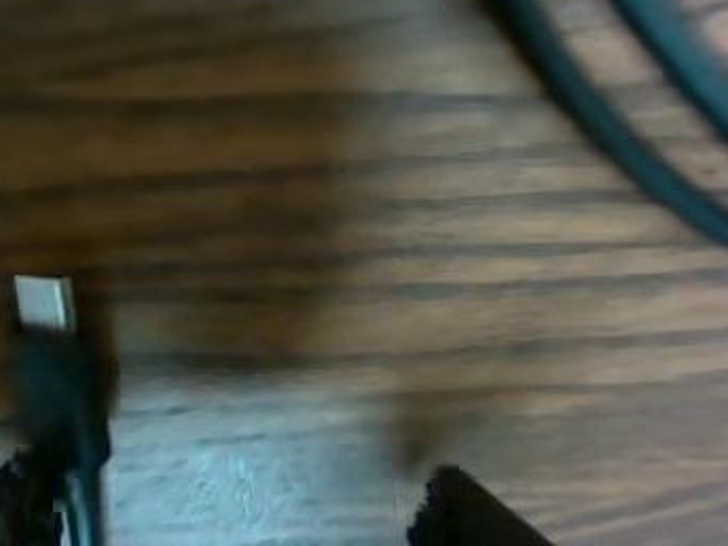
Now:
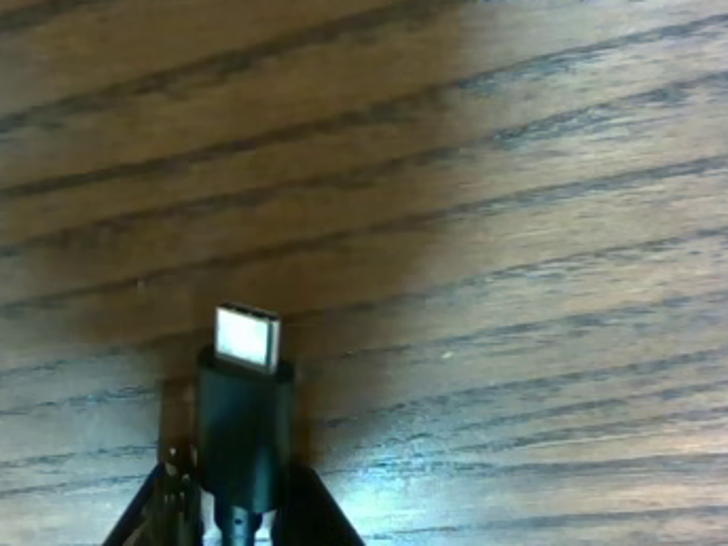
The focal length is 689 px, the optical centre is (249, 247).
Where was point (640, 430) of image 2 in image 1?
[233, 59]
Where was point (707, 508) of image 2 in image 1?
[323, 171]
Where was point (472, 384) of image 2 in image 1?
out of view
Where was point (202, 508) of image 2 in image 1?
on the gripper
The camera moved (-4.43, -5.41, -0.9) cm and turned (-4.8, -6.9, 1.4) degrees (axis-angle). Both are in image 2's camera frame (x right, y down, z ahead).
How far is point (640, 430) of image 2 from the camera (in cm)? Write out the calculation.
Same point in image 1: (233, 59)
Lens distortion: small
Corrected for the turn = (233, 59) rotated by (4.8, 6.9, -1.4) degrees = (311, -6)
Disparity in y = -6 − 430 = -436 px
Pixels from centre = -6 − 247 = -253 px
Depth = (focal length × move down − pixels from centre × move ahead) / disparity = (689 × (-5.41) − (-253) × (-0.9)) / (-436) = (-3727.49 − 227.7) / (-436) = -3955.19 / (-436) = 9.1 cm
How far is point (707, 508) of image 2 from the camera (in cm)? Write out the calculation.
Same point in image 1: (323, 171)
Lens distortion: small
Corrected for the turn = (323, 171) rotated by (4.8, 6.9, -1.4) degrees = (407, 107)
Disparity in y = 107 − 508 = -401 px
Pixels from centre = 107 − 247 = -140 px
Depth = (focal length × move down − pixels from centre × move ahead) / disparity = (689 × (-5.41) − (-140) × (-0.9)) / (-401) = (-3727.49 − 126) / (-401) = -3853.49 / (-401) = 9.6 cm
